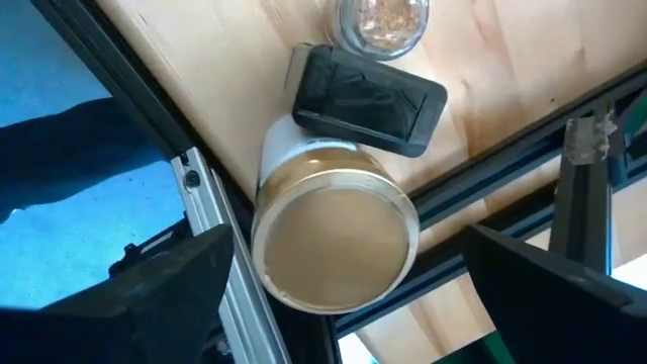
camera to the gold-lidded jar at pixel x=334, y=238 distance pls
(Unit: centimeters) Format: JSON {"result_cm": 11.0}
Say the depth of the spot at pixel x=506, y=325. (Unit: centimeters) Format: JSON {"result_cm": 8.6}
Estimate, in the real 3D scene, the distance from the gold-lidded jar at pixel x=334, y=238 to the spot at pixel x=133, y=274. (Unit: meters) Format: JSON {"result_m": 0.061}
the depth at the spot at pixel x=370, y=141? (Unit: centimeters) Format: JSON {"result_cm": 13.1}
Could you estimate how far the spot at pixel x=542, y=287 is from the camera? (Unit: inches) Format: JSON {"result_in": 2.9}
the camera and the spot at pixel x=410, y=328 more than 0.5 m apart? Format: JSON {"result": false}
